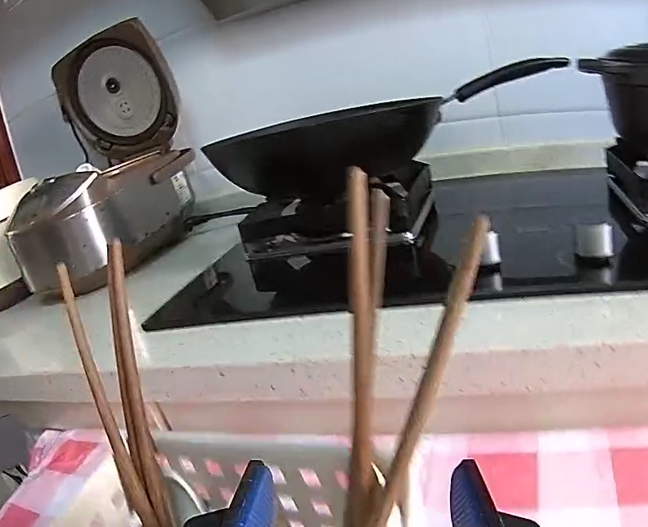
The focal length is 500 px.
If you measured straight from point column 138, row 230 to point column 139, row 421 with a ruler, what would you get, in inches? 23.9
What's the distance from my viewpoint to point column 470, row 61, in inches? 31.3
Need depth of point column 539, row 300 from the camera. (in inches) 14.5
